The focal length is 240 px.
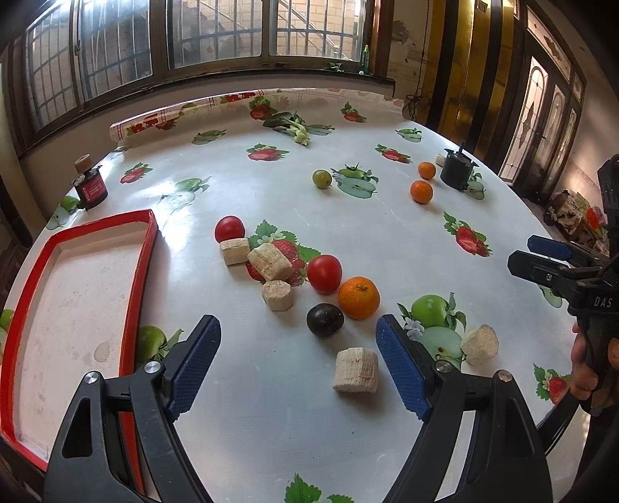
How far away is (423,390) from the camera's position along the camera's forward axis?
0.064m

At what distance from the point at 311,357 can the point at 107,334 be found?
0.190m

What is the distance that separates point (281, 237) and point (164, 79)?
1468mm

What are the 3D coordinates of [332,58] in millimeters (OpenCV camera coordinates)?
(213, -1170, 1059)

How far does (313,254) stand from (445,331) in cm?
15.5

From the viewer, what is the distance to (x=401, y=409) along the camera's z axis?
14.0 cm

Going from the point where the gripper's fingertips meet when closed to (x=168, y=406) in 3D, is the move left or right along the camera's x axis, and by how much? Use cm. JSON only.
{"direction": "left", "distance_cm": 4.1}

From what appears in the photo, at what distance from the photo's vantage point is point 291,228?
271mm

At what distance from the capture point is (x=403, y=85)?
1118 millimetres

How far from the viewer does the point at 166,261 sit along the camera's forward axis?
23.0cm

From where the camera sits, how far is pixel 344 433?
0.427 ft

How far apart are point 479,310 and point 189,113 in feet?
2.161

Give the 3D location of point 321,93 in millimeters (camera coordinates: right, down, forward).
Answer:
(68, -456, 564)

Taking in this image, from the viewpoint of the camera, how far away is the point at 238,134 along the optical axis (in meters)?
0.493

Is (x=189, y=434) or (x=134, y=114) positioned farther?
(x=134, y=114)

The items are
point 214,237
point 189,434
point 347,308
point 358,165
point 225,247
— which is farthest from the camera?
point 358,165

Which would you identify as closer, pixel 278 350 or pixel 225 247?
pixel 278 350

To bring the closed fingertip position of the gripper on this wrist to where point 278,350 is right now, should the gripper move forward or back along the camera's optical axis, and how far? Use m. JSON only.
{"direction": "forward", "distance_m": 0.044}

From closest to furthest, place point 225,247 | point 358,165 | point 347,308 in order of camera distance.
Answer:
1. point 347,308
2. point 225,247
3. point 358,165

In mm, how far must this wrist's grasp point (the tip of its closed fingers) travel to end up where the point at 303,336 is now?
62

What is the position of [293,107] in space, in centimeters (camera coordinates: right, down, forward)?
(-1.2, -40.8, 57.7)

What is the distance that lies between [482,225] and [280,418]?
389mm

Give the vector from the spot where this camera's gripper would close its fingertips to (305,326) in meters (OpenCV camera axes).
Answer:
(0.007, 0.025, 0.060)

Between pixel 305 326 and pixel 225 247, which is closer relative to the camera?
pixel 305 326

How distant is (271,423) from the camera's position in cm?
13.5

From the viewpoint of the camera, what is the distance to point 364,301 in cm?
17.9

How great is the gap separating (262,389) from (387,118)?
30.71 inches
